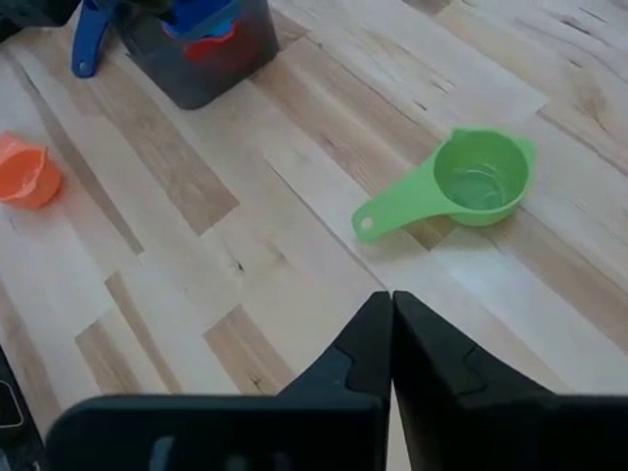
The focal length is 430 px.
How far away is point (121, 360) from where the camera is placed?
0.355m

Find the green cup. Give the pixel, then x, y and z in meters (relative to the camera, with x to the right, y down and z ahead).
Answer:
[478,177], at (0.133, -0.047, 0.332)

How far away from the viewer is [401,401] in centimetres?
8.9

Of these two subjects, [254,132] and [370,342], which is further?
[254,132]

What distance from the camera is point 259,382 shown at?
1.053 ft

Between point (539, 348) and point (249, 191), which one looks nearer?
point (539, 348)

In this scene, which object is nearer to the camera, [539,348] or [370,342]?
[370,342]

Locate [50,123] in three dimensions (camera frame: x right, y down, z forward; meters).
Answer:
(-0.283, -0.121, 0.482)

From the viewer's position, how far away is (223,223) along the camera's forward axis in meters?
0.382

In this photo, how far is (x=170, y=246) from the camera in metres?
0.386

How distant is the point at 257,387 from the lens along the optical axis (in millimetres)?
320

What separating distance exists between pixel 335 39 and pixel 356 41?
0.074 feet

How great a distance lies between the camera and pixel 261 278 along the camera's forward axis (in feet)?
1.159

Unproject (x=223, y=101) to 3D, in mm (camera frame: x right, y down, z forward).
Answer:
(-91, -135, 437)

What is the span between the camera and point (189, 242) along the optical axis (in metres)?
0.382

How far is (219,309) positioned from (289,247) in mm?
75

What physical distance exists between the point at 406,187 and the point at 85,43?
1.347 ft

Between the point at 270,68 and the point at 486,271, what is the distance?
0.294 m
